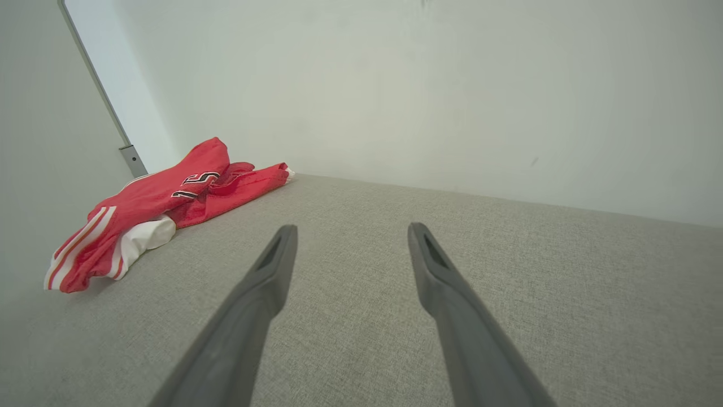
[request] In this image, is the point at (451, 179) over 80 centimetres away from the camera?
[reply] No.
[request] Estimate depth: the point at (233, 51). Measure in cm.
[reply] Estimated at 66.9 centimetres.
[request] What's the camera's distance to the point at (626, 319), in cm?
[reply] About 17.5 centimetres from the camera.
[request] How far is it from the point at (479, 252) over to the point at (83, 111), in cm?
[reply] Close to 115.9 centimetres.
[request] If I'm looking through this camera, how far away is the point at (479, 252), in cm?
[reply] The depth is 25.0 centimetres.
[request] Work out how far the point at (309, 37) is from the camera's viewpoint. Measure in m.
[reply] 0.548 metres, roughly.
